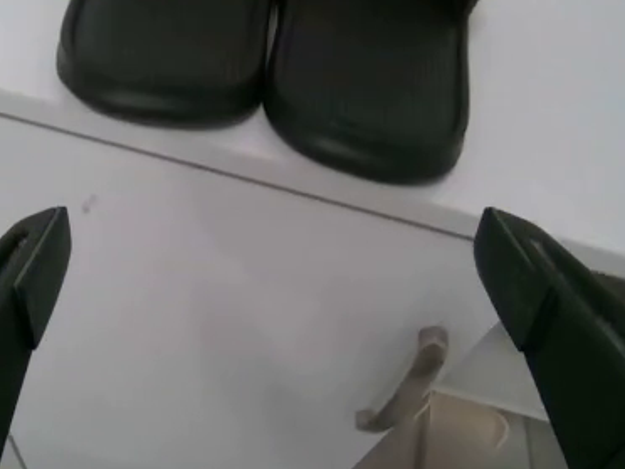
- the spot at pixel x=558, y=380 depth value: 0.102 metres
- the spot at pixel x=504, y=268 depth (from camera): 0.121 metres
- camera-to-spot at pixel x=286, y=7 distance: 0.252 metres
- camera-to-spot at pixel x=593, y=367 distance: 0.093 metres
